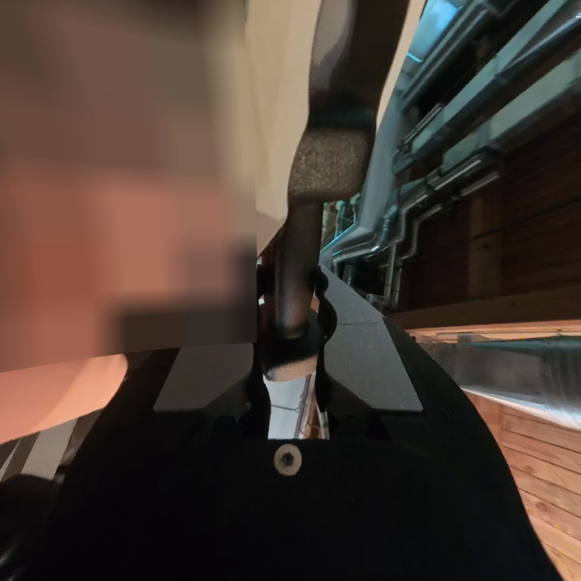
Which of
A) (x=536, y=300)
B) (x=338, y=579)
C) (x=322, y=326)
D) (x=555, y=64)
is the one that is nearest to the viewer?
(x=338, y=579)

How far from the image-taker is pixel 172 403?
65mm

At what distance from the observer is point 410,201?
3.25 metres

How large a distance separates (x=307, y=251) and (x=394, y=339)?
0.05 meters

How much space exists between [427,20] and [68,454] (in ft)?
21.07

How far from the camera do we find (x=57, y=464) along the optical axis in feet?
1.61

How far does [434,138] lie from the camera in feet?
10.46

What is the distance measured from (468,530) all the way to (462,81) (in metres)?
5.00

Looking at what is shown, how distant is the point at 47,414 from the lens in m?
0.12

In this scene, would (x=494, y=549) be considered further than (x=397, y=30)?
No

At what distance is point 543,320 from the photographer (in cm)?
159.7

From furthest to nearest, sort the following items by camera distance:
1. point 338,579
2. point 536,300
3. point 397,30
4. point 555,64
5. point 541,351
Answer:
1. point 555,64
2. point 536,300
3. point 541,351
4. point 397,30
5. point 338,579

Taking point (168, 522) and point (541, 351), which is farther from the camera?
point (541, 351)

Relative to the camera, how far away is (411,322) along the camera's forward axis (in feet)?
8.84

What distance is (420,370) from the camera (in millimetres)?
73

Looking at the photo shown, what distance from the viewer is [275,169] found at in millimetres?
56

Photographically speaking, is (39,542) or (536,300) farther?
(536,300)

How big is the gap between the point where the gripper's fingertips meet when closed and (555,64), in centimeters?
372.4

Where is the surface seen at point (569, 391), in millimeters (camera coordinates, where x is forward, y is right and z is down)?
(1183, 1352, 491)

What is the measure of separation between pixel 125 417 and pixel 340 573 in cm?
5.6

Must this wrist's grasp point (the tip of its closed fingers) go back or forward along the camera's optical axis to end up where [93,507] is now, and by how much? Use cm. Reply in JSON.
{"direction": "back", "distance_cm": 10.7}

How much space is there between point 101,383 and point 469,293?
2.98 m

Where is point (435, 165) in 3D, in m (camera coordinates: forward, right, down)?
(3.403, 2.030, -1.738)

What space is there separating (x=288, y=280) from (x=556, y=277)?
297.4cm

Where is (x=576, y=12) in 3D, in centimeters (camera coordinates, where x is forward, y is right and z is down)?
(194.1, 227.6, -221.3)

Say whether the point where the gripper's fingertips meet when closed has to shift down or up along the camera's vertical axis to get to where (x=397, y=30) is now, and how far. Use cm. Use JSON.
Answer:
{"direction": "up", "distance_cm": 6.4}

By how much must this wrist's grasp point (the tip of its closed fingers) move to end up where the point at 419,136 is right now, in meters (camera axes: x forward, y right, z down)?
(3.309, 1.829, -2.181)
